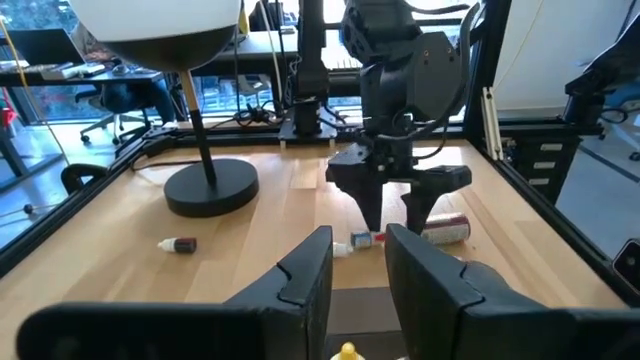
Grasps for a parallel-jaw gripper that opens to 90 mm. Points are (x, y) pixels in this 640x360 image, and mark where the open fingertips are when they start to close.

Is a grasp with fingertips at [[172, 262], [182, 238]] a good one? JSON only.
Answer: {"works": true}

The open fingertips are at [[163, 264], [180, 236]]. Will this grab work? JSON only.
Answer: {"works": true}

